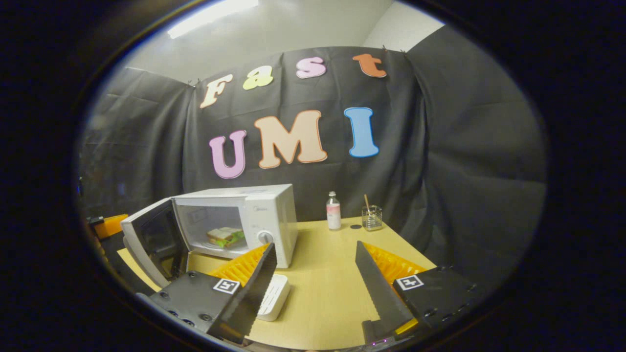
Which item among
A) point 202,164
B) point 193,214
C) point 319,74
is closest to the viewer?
point 193,214

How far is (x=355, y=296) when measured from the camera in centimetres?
24.5

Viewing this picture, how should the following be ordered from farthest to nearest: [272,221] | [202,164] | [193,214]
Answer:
[202,164]
[193,214]
[272,221]

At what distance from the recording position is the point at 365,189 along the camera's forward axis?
2.570 feet

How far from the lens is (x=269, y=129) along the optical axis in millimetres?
777

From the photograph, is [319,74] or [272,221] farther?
[319,74]

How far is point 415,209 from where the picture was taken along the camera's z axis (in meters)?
0.786

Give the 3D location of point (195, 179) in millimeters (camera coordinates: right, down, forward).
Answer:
(-811, -2, 847)

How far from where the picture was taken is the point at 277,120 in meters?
0.771

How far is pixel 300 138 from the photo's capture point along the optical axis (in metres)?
0.769

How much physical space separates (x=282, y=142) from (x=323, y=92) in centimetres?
39.8

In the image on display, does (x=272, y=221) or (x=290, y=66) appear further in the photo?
(x=290, y=66)

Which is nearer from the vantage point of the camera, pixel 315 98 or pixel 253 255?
pixel 253 255

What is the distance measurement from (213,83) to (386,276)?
4.886 ft

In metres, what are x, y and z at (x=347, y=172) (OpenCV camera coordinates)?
(0.168, -0.041, 0.779)

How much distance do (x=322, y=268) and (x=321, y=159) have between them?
563 millimetres

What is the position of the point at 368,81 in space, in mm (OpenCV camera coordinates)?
(319, -665, 718)

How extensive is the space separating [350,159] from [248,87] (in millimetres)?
842

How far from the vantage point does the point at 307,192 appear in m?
0.798

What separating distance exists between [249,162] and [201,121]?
0.580m

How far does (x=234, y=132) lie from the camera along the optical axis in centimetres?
80.1

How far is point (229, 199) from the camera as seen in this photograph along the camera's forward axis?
1.222 ft

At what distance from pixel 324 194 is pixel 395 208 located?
41.6 cm
